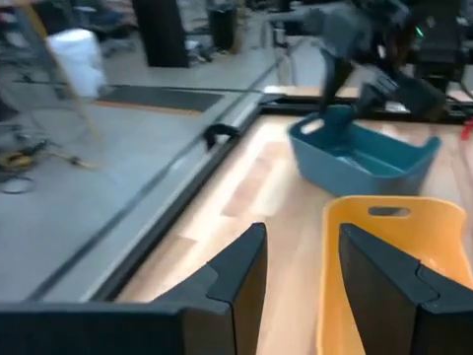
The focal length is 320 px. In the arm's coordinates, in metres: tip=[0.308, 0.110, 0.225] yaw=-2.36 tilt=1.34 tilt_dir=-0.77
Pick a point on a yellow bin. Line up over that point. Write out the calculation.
Yellow bin: pixel (424, 232)
Spot straight below the gripper: below the image
Offset right in the image ≈ 0.141 m
Offset up in the image ≈ 0.189 m
Image right, in the arm's axes = (cos(yaw), sin(yaw)) = (cos(-2.36), sin(-2.36)) = (-0.710, -0.704)
Image up, in the arm's axes = (-sin(yaw), cos(yaw)) = (0.704, -0.710)
Move = offset right · image right + offset up · image up = 0.141 · (-0.710, -0.704) + 0.189 · (0.704, -0.710) = (0.033, -0.233) m
New position = tip + move = (0.308, 0.110) + (0.033, -0.233) = (0.341, -0.123) m
Length of the move = √(0.033² + (-0.233)²) = 0.235 m
Lined up before the move (within 0.02 m)? 0.235 ≥ 0.02, so no
